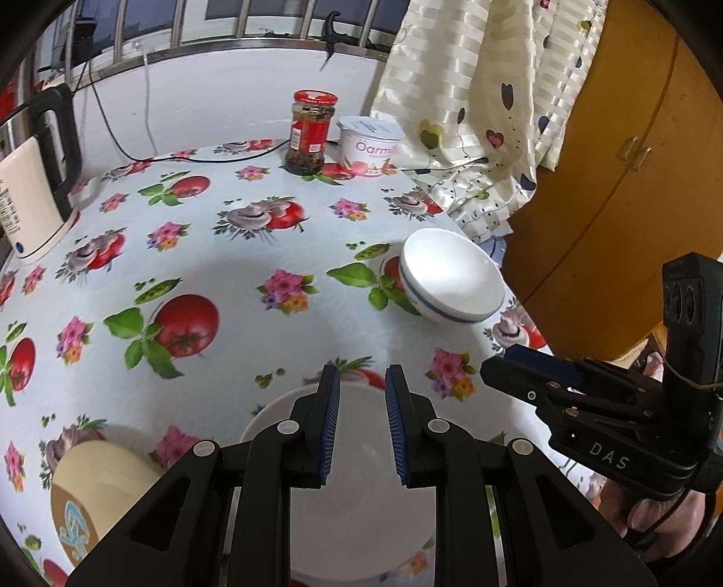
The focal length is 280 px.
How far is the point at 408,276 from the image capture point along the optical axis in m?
0.232

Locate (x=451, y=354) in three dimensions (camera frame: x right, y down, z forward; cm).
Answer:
(9.2, 5.1, 26.4)

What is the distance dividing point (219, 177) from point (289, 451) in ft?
1.410

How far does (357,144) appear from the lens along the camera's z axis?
39.6 centimetres

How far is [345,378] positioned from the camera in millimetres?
226

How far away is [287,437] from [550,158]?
1.044 meters

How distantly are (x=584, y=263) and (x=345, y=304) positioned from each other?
2.916 feet

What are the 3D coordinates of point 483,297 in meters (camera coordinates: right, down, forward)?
(0.129, -0.006, 0.270)

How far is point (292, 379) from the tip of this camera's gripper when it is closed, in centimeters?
10.3

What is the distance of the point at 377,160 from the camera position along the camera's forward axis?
423 mm

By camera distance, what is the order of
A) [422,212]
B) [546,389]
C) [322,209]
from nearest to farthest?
[546,389], [322,209], [422,212]

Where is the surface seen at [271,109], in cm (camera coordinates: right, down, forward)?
(-20.1, -44.4, 49.8)

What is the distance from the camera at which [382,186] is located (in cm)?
44.0

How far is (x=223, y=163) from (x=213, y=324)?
328 millimetres

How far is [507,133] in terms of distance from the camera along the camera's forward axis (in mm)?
501

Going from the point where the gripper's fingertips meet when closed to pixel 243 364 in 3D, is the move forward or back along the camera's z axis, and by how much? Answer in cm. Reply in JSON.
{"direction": "forward", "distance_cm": 8.1}

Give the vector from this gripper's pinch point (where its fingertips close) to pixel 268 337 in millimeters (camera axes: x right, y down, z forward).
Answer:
(-79, -5, 101)

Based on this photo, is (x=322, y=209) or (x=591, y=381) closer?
(x=591, y=381)

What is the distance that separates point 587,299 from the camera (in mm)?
715

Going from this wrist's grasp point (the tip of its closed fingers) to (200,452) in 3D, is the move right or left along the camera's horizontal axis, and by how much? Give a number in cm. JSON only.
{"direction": "left", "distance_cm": 4.6}

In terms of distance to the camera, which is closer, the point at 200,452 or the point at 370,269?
the point at 200,452

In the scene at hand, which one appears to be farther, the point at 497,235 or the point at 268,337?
the point at 497,235

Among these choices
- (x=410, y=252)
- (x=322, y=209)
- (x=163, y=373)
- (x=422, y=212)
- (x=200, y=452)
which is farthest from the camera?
(x=422, y=212)

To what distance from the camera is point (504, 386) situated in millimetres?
143

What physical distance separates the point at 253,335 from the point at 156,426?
0.389 ft

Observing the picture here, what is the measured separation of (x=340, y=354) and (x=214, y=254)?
174mm

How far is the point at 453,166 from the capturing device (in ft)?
1.851
